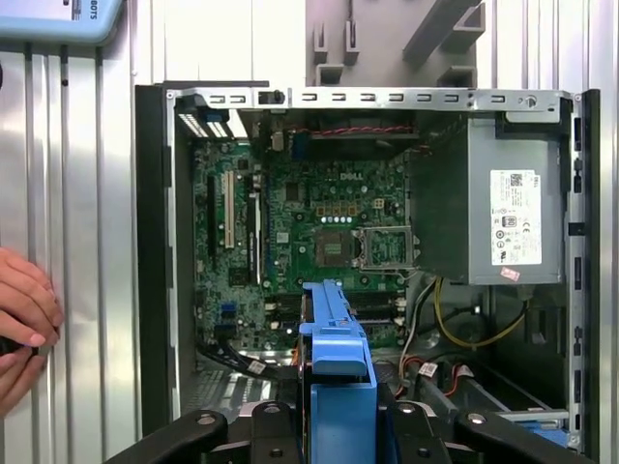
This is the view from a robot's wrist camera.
In this image, the depth of the grey power-supply box at (x=486, y=203) is roughly 31.2 centimetres.
The grey power-supply box at (x=486, y=203) has a width of 15.1 centimetres.
The motherboard at (x=284, y=221) appears at a camera distance of 44.4 centimetres.
